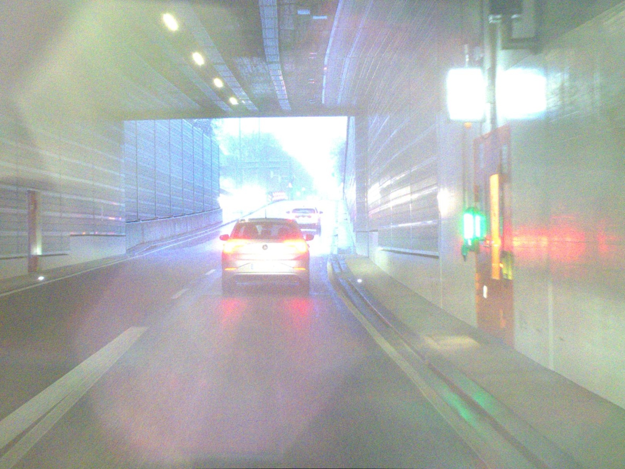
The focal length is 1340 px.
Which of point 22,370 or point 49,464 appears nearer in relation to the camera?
point 49,464

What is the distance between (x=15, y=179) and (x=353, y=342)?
15782 millimetres

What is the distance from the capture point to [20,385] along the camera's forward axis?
11712 mm

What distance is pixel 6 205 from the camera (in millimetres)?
28310

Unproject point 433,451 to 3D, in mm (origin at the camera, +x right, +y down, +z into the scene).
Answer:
(770, 1365, 8493)

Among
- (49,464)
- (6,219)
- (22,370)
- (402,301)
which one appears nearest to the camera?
(49,464)

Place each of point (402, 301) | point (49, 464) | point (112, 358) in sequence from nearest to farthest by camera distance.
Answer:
point (49, 464)
point (112, 358)
point (402, 301)

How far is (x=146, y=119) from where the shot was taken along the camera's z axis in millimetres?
51417

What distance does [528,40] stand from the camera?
45.1 feet

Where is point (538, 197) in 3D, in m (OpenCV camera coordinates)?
(2.27, -0.36, 13.42)

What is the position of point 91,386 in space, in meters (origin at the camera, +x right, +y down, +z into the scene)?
(-1.93, 1.31, 11.65)

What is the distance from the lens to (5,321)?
18445 mm

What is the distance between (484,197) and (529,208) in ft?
9.66

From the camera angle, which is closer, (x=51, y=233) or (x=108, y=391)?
(x=108, y=391)

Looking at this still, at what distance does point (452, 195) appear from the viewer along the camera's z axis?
2072cm

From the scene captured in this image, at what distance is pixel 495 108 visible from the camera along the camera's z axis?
15409 mm

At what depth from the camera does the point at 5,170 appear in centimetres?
2828

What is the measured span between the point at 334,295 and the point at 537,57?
11.4 metres

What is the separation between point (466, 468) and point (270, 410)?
2583 millimetres

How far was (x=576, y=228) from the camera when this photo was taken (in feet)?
38.7

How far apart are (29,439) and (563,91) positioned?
5.82 m

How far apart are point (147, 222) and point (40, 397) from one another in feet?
129

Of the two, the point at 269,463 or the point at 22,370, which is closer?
the point at 269,463
